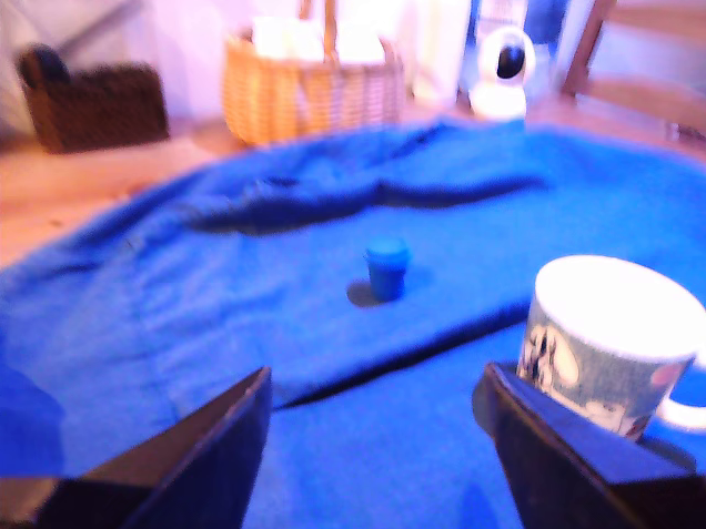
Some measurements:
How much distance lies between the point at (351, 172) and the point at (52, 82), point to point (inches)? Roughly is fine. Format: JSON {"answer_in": 13}
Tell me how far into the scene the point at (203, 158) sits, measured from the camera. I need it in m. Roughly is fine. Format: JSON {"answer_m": 0.58}
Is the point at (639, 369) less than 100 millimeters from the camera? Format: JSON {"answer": false}
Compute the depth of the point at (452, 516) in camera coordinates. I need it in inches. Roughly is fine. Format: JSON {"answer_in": 9}
